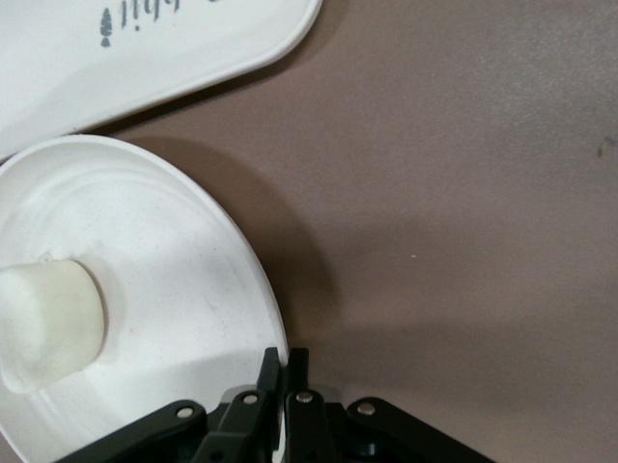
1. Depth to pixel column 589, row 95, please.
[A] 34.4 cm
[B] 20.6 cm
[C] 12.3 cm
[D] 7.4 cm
C
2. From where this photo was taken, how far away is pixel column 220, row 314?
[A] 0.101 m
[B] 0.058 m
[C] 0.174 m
C
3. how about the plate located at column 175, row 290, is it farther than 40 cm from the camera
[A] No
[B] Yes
A
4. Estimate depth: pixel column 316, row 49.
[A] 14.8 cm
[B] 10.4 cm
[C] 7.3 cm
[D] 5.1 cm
A
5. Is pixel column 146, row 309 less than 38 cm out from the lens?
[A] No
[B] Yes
B
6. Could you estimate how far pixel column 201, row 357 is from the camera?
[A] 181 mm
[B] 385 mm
A
